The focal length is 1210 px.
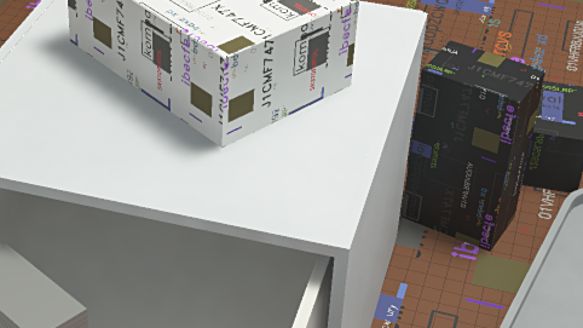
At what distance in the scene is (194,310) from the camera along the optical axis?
0.87 meters

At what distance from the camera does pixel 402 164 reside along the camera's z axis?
3.421 feet

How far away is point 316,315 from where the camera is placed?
2.565 feet

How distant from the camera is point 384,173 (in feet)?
2.92

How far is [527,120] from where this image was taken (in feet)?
3.55

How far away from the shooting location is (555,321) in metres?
1.06

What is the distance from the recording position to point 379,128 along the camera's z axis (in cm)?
86.5

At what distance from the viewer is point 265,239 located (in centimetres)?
77.0

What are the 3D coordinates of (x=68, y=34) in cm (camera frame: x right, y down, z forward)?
(-17.7, -10.2, 94.9)

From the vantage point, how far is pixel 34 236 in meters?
0.92

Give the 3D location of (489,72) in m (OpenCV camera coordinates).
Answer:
(0.173, -0.081, 1.070)

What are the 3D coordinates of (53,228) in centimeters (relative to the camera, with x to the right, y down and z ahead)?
(-18.5, 5.0, 93.1)
